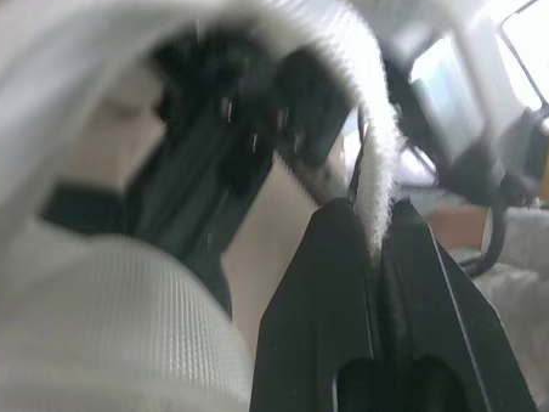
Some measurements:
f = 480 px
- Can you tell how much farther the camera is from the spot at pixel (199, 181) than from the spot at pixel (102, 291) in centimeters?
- 4 cm
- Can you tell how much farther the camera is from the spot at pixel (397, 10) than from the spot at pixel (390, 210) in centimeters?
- 3 cm
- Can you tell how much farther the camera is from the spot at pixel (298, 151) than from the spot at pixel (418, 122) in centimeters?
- 3 cm
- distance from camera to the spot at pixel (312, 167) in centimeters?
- 15 cm
